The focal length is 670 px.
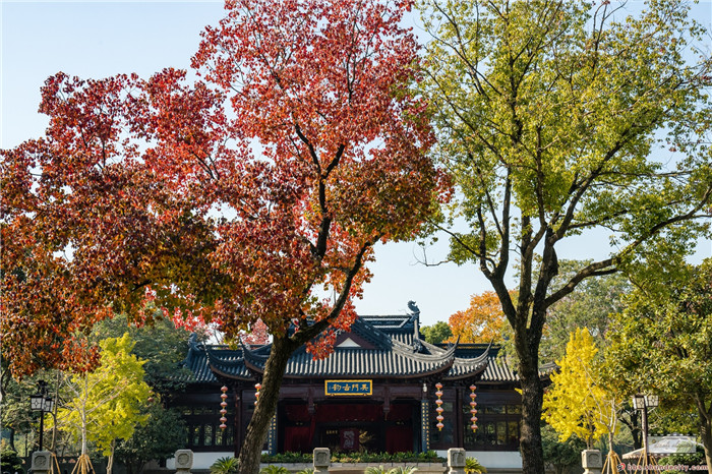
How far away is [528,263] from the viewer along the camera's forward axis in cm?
1212

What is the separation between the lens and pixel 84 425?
2028 cm

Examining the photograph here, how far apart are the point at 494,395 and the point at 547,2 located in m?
20.8

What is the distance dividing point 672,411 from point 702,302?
3.50 metres

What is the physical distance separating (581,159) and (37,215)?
8466mm

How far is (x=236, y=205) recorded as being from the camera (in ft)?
31.9

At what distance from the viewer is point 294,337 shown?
35.2ft

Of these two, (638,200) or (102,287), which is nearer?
(102,287)

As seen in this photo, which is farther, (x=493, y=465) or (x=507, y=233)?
(x=493, y=465)

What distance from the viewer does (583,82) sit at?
11.6 metres

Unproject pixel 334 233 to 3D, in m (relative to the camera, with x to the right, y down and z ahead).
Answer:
(-0.39, -0.06, 12.04)

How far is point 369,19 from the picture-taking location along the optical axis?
35.5 ft

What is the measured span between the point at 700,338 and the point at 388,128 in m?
10.6

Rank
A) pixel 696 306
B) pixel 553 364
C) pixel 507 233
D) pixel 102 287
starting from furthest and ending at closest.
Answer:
pixel 553 364 > pixel 696 306 > pixel 507 233 > pixel 102 287

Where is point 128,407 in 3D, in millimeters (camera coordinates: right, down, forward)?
(-7701, 5772, 22797)

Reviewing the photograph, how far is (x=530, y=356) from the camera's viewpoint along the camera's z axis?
38.3ft

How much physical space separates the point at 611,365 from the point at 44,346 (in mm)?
14304

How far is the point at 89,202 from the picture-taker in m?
9.07

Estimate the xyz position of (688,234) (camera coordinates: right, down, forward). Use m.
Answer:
(6.16, -0.05, 12.48)

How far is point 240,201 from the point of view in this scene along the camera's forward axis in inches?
385

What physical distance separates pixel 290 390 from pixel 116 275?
1901 centimetres

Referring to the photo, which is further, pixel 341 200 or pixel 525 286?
pixel 525 286

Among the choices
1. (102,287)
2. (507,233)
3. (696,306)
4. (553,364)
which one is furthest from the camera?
(553,364)
